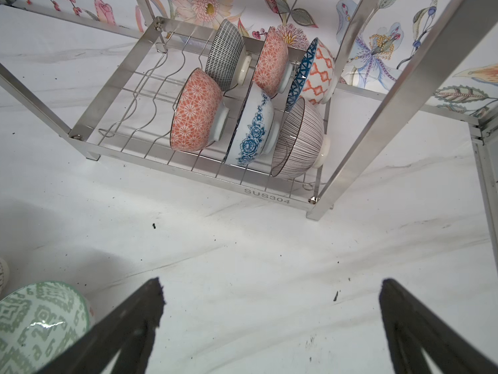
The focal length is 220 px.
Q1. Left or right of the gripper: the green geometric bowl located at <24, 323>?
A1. I'd say left.

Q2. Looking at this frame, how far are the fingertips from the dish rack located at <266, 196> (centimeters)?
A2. Around 22 cm to the dish rack located at <266, 196>.

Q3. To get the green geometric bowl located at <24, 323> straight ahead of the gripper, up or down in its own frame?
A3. In the gripper's frame, the vertical direction toward the green geometric bowl located at <24, 323> is down.

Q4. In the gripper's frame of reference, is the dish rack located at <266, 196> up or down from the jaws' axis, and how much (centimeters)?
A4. The up/down move of the end effector in its own frame that lines it up with the dish rack located at <266, 196> is 9 cm down.

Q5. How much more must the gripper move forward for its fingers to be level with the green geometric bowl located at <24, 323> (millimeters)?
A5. About 93 mm along the axis.

